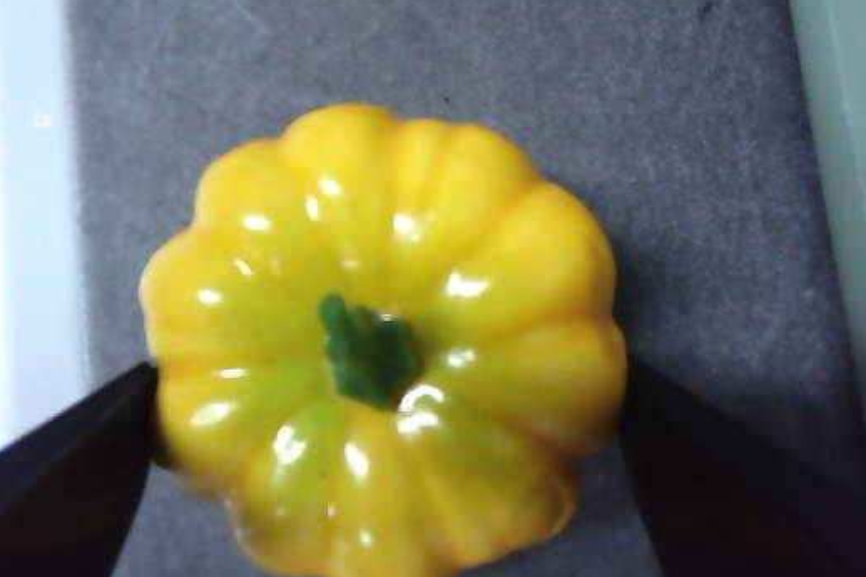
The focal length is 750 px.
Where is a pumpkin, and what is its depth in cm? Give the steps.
Pixel: (382, 350)
Edge pixels: (161, 384), (612, 322)
Span in the image = sqrt((612 - 161)**2 + (384 - 322)**2) = 455 px
Physical span ~ 6.5 cm
Depth = focal length * physical span / span in the image = 750 * 6.5 / 455 = 10.7 cm
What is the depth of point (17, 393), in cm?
16.3
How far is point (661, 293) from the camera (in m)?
0.16
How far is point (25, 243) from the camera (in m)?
0.17
